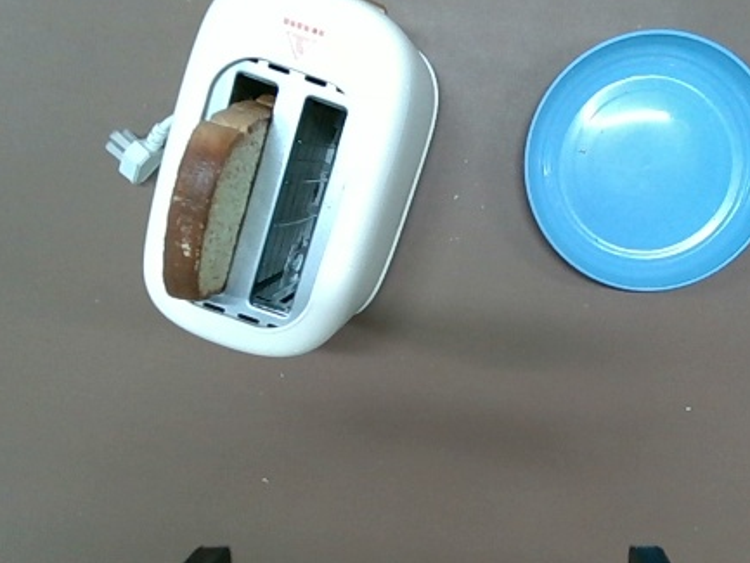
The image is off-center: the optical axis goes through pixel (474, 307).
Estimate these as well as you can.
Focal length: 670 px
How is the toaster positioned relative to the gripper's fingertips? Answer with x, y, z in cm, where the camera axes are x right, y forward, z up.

-8.8, 20.9, 20.9

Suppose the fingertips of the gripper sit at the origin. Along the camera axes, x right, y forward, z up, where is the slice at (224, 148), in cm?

-11.4, 16.8, 14.1

